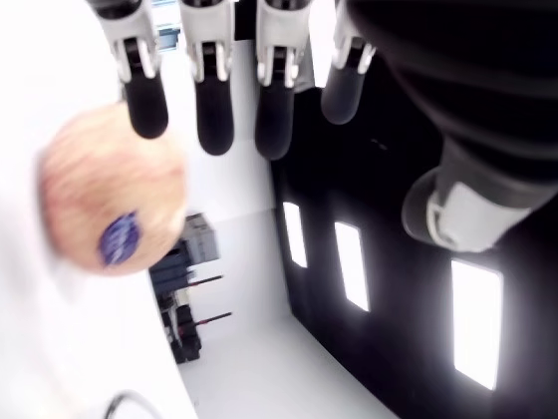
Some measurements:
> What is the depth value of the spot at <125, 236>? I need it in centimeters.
16.8 cm
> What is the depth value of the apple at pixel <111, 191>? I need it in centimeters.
16.1 cm
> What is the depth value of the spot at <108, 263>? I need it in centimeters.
17.0 cm
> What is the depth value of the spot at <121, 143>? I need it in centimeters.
16.8 cm
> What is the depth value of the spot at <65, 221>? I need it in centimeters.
15.9 cm
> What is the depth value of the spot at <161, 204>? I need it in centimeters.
18.1 cm
